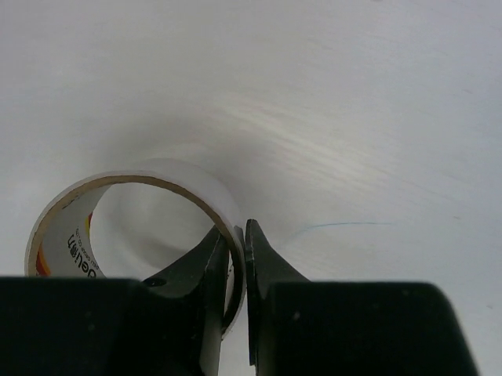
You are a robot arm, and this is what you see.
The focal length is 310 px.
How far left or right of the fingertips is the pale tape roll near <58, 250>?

73 millimetres left.

